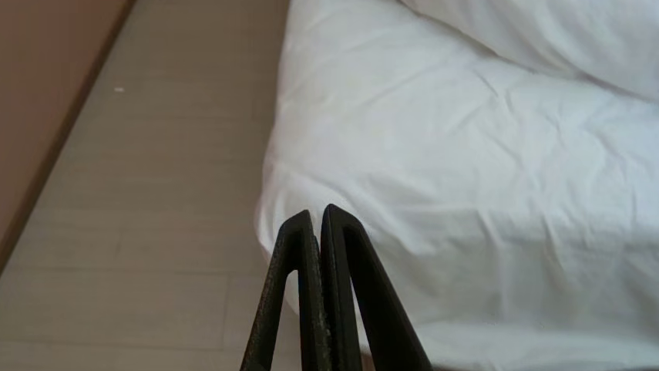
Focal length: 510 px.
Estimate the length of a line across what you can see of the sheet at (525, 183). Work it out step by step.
Actual span: about 41.1 cm
Edges: (452, 368), (567, 80)
Span in the image = sqrt((567 - 452)^2 + (368 - 80)^2) = 310 px
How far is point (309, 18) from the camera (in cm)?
82.1
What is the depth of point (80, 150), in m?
1.49
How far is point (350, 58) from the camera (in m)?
0.72
